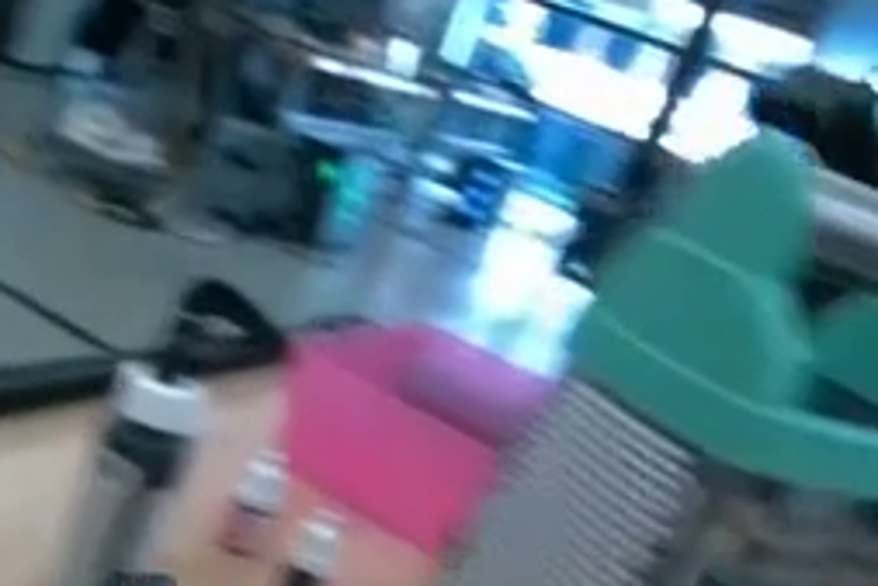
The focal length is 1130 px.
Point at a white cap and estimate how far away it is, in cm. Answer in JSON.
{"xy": [164, 403], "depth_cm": 39.7}
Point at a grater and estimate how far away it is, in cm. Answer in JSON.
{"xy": [768, 442], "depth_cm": 25.1}
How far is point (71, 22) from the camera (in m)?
5.03
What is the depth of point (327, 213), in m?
4.83
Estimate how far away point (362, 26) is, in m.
4.68
